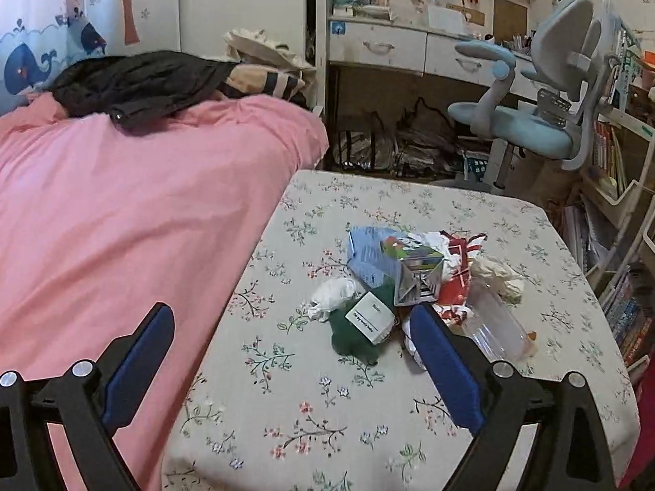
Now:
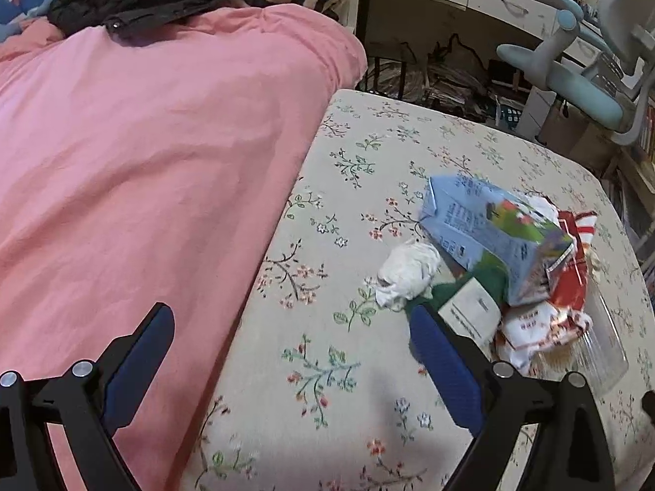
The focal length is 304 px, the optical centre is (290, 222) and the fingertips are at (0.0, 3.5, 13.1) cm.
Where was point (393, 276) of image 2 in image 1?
[318, 298]
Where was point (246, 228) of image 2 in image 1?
[221, 273]
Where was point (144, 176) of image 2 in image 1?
[149, 237]
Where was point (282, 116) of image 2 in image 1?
[250, 195]
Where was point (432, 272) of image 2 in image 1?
[349, 295]
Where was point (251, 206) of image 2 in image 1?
[224, 260]
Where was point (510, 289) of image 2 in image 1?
[395, 296]
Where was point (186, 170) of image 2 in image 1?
[179, 235]
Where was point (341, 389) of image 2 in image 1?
[281, 369]
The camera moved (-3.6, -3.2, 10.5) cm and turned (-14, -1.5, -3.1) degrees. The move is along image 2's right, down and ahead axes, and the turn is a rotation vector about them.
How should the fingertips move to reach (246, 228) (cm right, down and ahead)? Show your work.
In image 1: (221, 273)
Lens distortion: small
Corrected for the turn = (221, 273) rotated by (14, 1.5, 3.1) degrees = (229, 195)
Shift in y = 195 - 228 = -33 px
Pixels from centre = 195 - 222 = -27 px
Depth = (focal length * move down - pixels from centre * move ahead) / shift = (304 * (-3.2) - (-27) * 10.5) / (-33) = (-972.8 - (-283.5)) / (-33) = -689.3 / (-33) = 20.9 cm
Right of the camera = (x - centre x) * depth / focal length = (246 - 290) * 20.9 / 304 = -3.0 cm
Down from the camera = (y - centre y) * depth / focal length = (228 - 222) * 20.9 / 304 = 0.4 cm
From the fingertips = (right, down, depth) - fingertips = (-3.0, 0.4, 20.9) - (0.0, 3.5, 13.1) = (-3.0, -3.1, 7.8) cm
Would closing now pinch that exact spot? no
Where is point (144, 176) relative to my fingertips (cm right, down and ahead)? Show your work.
In image 1: (149, 237)
Lens distortion: too large to triangulate
Estimated depth ≈ 18.6 cm
Right of the camera ≈ -9.9 cm
Down from the camera ≈ -3.1 cm
From the fingertips = (right, down, depth) - fingertips = (-9.9, -3.1, 18.6) - (0.0, 3.5, 13.1) = (-9.9, -6.6, 5.5) cm
Would closing now pinch that exact spot? no
